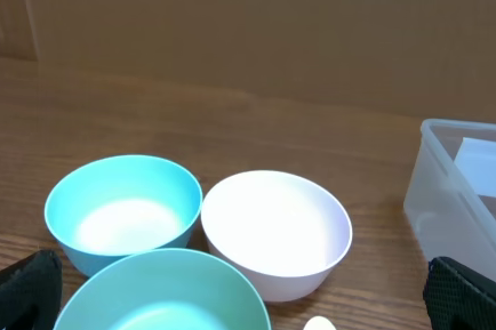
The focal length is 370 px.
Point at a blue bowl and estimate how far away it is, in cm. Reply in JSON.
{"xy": [170, 295], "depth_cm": 25.7}
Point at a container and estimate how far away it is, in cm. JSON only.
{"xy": [277, 227], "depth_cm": 34.2}
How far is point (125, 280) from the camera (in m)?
0.242
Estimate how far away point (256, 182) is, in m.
0.345
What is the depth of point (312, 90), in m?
0.606
